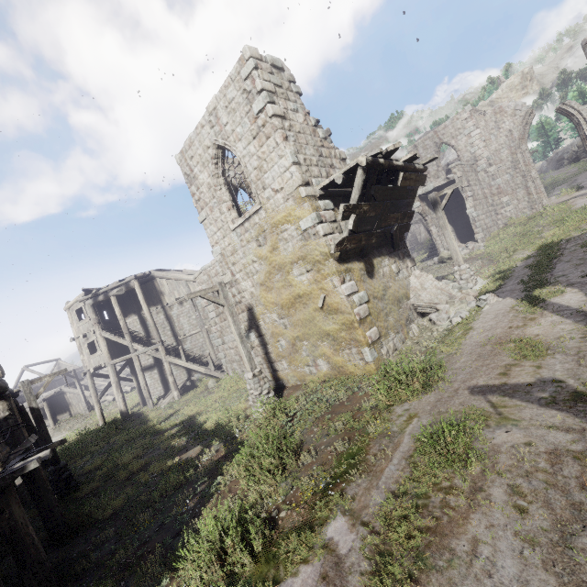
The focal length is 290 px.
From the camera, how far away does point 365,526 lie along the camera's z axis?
13.7 ft

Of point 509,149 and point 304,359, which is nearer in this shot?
point 304,359

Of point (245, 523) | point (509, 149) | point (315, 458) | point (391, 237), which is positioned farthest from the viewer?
point (509, 149)

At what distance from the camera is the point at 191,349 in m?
24.0

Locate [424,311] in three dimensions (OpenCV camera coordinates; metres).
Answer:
(5.36, 0.73, 12.05)

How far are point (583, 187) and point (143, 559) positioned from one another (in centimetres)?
3425

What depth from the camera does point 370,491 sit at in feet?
15.6

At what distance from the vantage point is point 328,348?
1035cm

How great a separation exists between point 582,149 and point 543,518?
70038 mm

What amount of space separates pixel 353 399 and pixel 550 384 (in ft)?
14.8

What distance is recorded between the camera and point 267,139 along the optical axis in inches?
386

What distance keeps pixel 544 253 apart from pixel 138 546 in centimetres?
1781

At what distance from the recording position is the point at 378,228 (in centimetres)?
1067

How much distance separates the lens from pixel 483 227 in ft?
76.3

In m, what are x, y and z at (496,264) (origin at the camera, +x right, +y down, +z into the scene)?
(10.66, -1.52, 15.40)

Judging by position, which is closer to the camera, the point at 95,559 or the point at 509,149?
the point at 95,559

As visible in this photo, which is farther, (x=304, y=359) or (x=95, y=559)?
(x=304, y=359)

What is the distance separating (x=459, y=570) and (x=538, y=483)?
5.03 feet

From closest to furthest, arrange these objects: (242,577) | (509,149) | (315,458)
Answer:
(242,577), (315,458), (509,149)

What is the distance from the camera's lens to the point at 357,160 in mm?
8625

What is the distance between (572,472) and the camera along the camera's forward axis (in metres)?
3.66

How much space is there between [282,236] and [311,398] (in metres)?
5.64

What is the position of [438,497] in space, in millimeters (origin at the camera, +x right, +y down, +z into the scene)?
(2055, 2884, 4148)
